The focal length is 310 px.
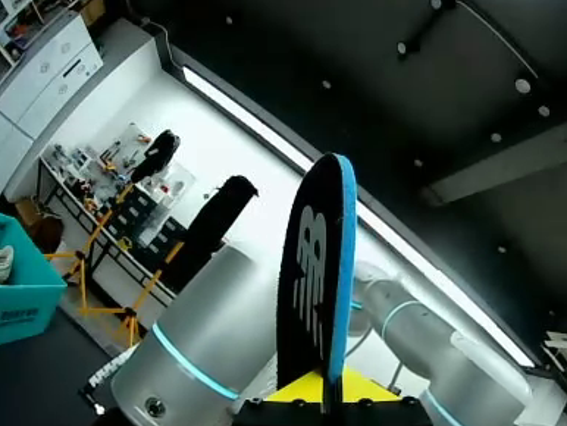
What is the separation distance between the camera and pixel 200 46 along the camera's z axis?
3211 mm

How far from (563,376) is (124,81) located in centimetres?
701.2

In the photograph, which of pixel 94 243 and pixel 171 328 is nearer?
pixel 171 328

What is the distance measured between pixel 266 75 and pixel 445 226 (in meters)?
2.626

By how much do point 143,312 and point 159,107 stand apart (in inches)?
91.47

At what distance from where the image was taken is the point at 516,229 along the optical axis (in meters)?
2.596

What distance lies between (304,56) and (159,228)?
7.323 ft

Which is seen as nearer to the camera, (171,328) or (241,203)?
(171,328)

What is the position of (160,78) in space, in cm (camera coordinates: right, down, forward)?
(-162.3, -174.3, 352.7)

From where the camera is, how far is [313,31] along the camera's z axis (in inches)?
102.74

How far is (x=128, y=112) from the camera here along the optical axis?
3345mm

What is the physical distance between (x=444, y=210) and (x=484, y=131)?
49.26 inches

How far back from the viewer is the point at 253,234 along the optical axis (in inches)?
126.04

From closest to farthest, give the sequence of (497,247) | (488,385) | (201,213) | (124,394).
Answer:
(124,394)
(488,385)
(201,213)
(497,247)

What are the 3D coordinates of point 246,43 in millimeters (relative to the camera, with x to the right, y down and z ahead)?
(-503, -1978, 3229)

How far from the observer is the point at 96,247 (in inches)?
116.95

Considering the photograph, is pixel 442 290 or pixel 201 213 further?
pixel 442 290

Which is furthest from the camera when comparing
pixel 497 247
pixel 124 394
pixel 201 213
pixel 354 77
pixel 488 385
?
pixel 497 247

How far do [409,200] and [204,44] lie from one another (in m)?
2.970

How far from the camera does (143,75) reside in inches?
130.48

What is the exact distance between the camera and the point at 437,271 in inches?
119.32

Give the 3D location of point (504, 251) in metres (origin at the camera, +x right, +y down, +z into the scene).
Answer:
(2.611, 0.405, 2.995)

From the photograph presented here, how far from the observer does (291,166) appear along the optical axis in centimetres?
347.1
